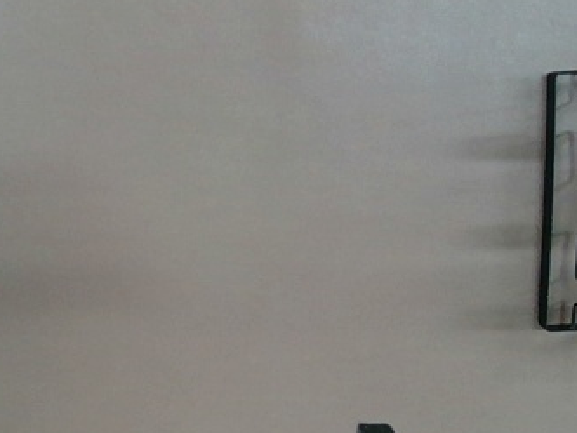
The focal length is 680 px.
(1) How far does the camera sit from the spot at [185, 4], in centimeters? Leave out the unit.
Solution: 52.9
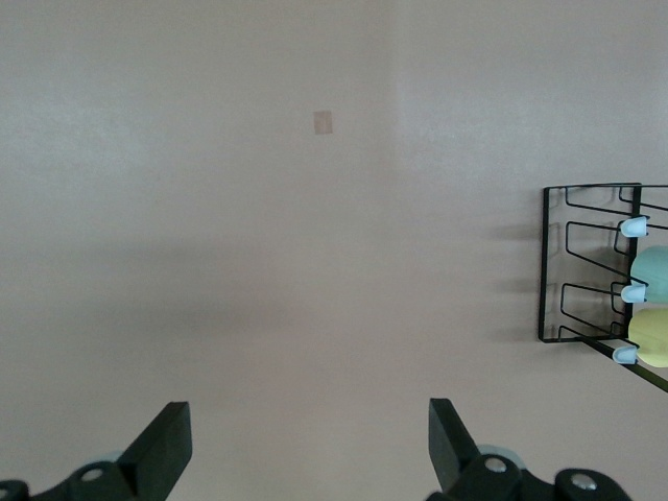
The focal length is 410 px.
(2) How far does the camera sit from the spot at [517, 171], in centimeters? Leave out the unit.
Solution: 55.2
